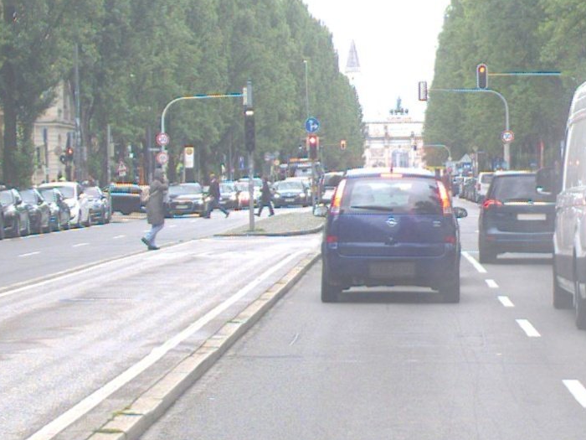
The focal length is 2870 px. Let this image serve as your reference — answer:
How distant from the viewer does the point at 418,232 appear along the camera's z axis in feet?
111

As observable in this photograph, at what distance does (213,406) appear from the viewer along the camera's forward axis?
18.7 metres

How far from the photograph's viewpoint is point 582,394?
20.0 metres

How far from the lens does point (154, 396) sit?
60.2ft

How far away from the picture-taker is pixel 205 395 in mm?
19319

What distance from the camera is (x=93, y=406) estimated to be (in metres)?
17.6

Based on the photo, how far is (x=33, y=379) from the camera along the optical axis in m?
19.9

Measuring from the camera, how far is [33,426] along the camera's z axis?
16294 millimetres

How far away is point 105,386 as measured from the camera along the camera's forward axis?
1911 cm
